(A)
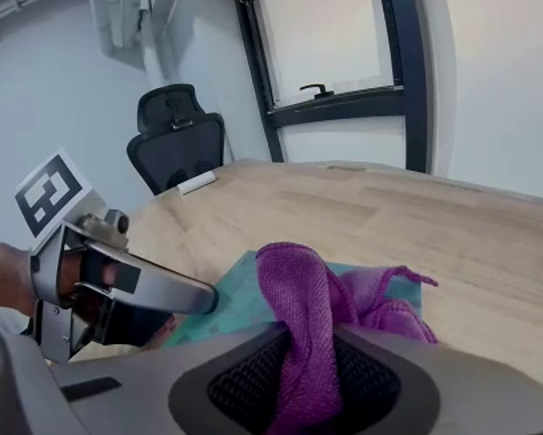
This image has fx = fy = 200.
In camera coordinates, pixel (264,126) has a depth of 1.194 m.
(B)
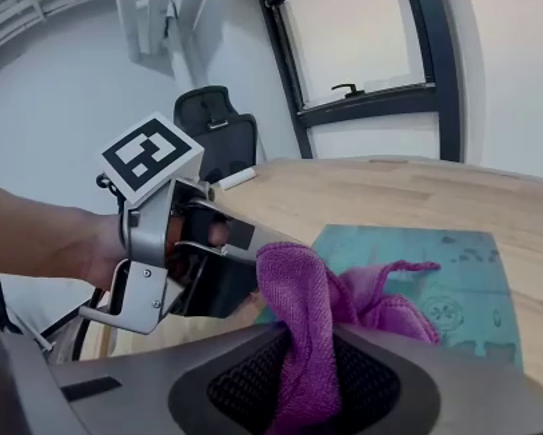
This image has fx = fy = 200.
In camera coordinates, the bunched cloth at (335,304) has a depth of 0.102 m.
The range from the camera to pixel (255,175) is 0.756 m.
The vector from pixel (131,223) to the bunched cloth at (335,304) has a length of 0.130 m.
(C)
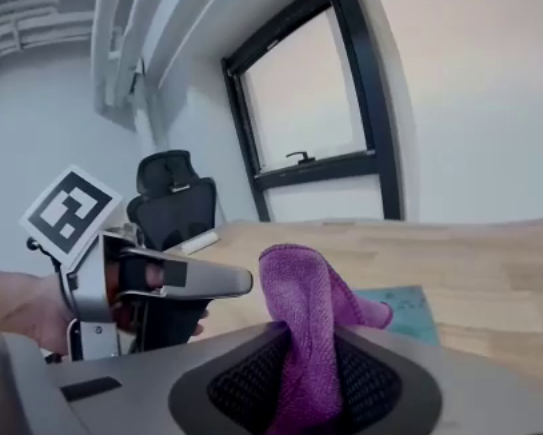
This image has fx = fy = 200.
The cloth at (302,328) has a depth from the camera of 0.093 m.
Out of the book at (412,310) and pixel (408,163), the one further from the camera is pixel (408,163).
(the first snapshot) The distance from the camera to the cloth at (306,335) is 0.093 m.
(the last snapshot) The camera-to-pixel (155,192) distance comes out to 0.904 m.
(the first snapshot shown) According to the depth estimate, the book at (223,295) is 0.172 m from the camera.
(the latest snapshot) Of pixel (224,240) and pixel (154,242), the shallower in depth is pixel (224,240).
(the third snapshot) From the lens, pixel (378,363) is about 0.056 m away.
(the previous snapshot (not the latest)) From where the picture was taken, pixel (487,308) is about 0.072 m away.
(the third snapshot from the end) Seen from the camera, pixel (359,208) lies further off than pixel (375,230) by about 0.056 m.
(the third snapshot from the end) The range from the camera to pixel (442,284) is 0.135 m.
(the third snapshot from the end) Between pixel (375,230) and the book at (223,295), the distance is 0.194 m.
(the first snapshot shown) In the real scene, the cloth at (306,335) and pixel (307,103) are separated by 1.031 m, point to point.
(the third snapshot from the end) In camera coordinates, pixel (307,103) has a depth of 0.904 m.
